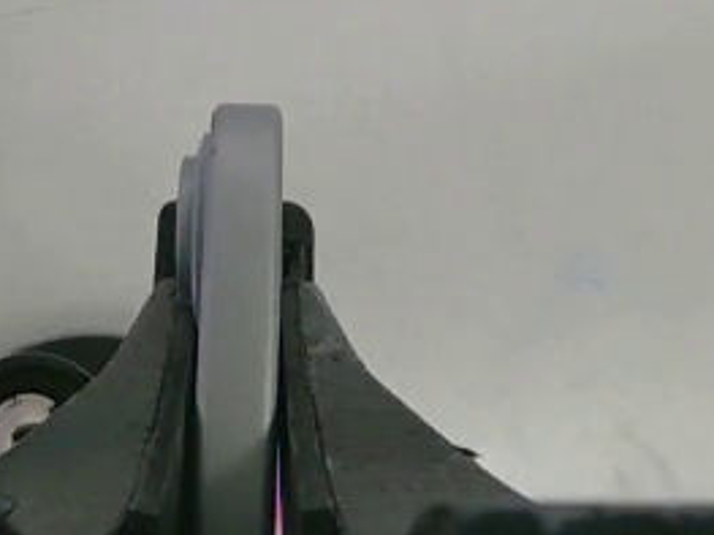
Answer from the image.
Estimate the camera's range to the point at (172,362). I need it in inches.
4.4
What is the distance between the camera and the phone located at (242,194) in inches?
4.3
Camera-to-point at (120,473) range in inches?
3.2
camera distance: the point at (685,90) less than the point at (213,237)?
No.
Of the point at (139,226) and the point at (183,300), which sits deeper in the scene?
point at (139,226)
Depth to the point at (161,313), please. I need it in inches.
5.0
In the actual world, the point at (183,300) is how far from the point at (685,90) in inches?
12.6
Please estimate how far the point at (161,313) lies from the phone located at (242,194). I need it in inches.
1.0
